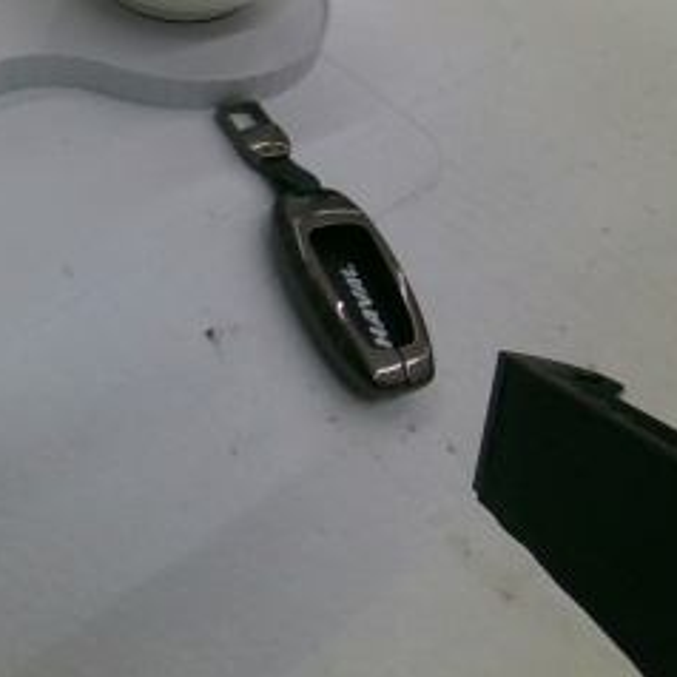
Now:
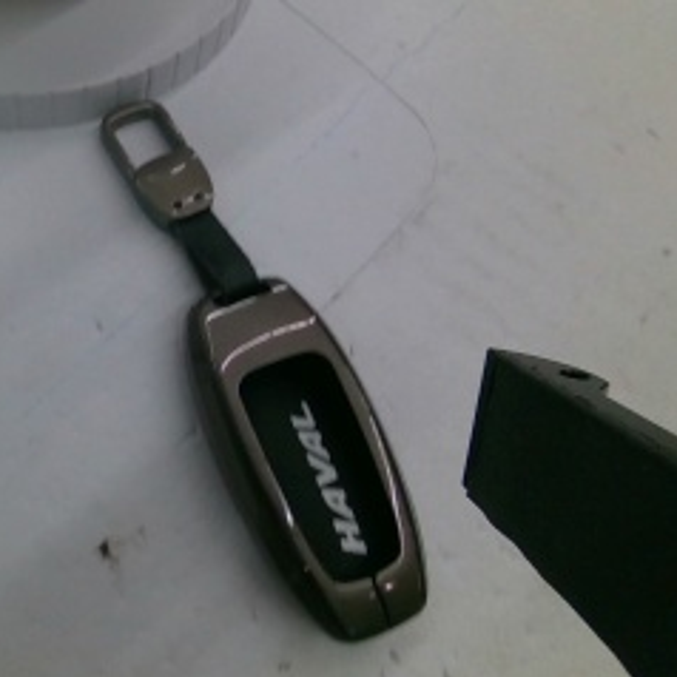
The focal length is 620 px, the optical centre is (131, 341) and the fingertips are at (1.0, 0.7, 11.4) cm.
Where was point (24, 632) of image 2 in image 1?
[153, 372]
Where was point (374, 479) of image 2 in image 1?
[396, 299]
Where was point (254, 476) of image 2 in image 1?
[316, 289]
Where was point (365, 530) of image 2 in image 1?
[391, 334]
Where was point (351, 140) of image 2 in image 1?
[382, 141]
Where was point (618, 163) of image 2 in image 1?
[570, 177]
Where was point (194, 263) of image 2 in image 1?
[276, 184]
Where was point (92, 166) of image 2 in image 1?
[209, 133]
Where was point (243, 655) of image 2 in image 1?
[303, 409]
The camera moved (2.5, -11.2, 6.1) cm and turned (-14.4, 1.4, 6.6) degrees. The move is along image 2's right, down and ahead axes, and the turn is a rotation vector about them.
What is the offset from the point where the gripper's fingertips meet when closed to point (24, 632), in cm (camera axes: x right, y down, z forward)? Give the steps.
Match in image 1: (153, 372)
Lens distortion: small
With the camera's turn undone = (153, 372) rotated by (14.4, -1.4, -6.6) degrees = (132, 213)
Disparity in y = 213 − 632 = -419 px
Pixels from centre = 213 − 341 = -128 px
Depth = (focal length × move down − pixels from centre × move ahead) ÷ disparity = (620 × (-11.2) − (-128) × 6.1) ÷ (-419) = (-6944 − (-780.8)) ÷ (-419) = -6163.2 ÷ (-419) = 14.7 cm
Right of the camera = (x − centre x) × depth ÷ focal length = (24 − 131) × 14.7 ÷ 620 = -2.5 cm
Down from the camera = (y − centre y) × depth ÷ focal length = (632 − 341) × 14.7 ÷ 620 = 6.9 cm
Offset = (right, down, depth) − fingertips = (-2.5, 6.9, 14.7) − (1.0, 0.7, 11.4) = (-3.5, 6.2, 3.3) cm
Between the fingers? no
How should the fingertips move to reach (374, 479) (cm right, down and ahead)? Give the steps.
Match in image 1: (396, 299)
Lens distortion: small
With the camera's turn undone = (396, 299) rotated by (14.4, -1.4, -6.6) degrees = (377, 106)
Disparity in y = 106 − 479 = -373 px
Pixels from centre = 106 − 341 = -235 px
Depth = (focal length × move down − pixels from centre × move ahead) ÷ disparity = (620 × (-11.2) − (-235) × 6.1) ÷ (-373) = (-6944 − (-1433.5)) ÷ (-373) = -5510.5 ÷ (-373) = 14.8 cm
Right of the camera = (x − centre x) × depth ÷ focal length = (374 − 131) × 14.8 ÷ 620 = 5.8 cm
Down from the camera = (y − centre y) × depth ÷ focal length = (479 − 341) × 14.8 ÷ 620 = 3.3 cm
Offset = (right, down, depth) − fingertips = (5.8, 3.3, 14.8) − (1.0, 0.7, 11.4) = (4.8, 2.6, 3.4) cm
Between the fingers? no
